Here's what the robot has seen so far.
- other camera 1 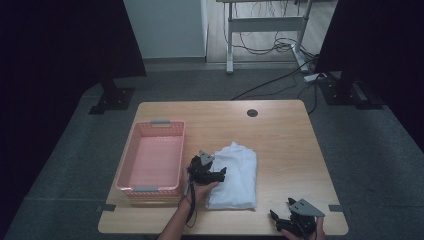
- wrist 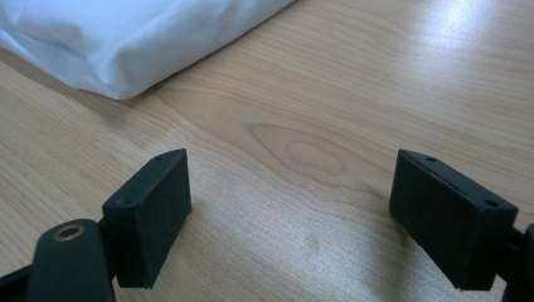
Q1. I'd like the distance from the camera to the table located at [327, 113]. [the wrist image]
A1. 132mm

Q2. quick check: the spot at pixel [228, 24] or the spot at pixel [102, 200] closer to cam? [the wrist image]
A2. the spot at pixel [102, 200]

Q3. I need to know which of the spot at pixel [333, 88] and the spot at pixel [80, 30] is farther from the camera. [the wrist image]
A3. the spot at pixel [333, 88]

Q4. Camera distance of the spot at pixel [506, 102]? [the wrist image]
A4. 136mm

